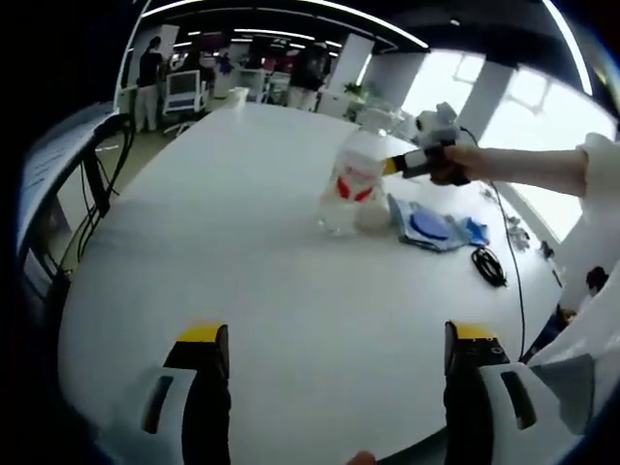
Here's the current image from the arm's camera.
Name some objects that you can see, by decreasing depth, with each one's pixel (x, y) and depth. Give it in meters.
- green potted plant: [353, 88]; 2.843 m
- white office chair: [278, 82]; 2.321 m
- white office chair: [255, 80]; 1.963 m
- coiled black cable: [486, 263]; 0.390 m
- blue wipes package: [418, 225]; 0.368 m
- clear plastic bottle: [353, 200]; 0.250 m

